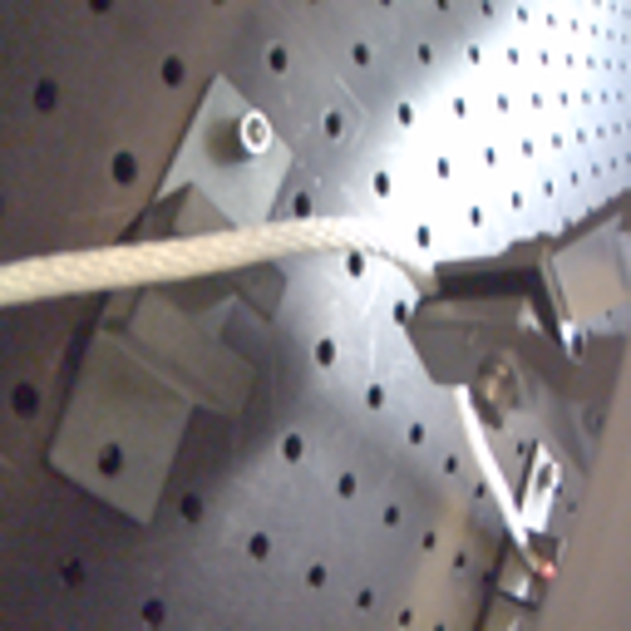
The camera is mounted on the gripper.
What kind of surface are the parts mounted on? They are mounted on a grey metal board with a grid of holes.
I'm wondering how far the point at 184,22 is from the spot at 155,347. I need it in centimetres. 7 centimetres
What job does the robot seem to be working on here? Routing a cable through fixtures
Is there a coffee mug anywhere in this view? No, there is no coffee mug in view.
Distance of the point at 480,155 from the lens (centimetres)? 21 centimetres
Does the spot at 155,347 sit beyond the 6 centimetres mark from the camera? yep
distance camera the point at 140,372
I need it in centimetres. 12 centimetres
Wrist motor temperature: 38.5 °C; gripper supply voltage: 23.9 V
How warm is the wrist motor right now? The wrist motor is at 38.5 °C.
